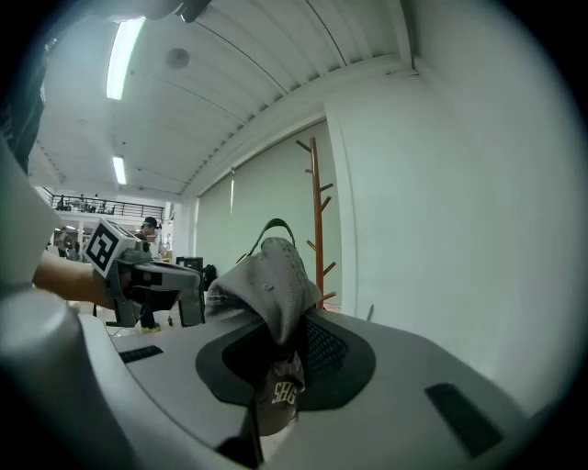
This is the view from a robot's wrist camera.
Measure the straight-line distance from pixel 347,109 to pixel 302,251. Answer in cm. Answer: The distance separating pixel 347,109 and pixel 302,251 is roughly 137.8 centimeters.
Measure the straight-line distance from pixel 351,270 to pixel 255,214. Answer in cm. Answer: The distance separating pixel 351,270 and pixel 255,214 is roughly 134.0 centimeters.
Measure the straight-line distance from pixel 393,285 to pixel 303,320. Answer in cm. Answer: The distance separating pixel 393,285 and pixel 303,320 is roughly 89.0 centimeters.
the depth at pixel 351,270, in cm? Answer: The distance from the camera to pixel 351,270 is 87.0 centimeters.
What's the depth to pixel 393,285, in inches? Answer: The depth of pixel 393,285 is 27.8 inches.
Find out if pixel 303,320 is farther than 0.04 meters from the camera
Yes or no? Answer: yes
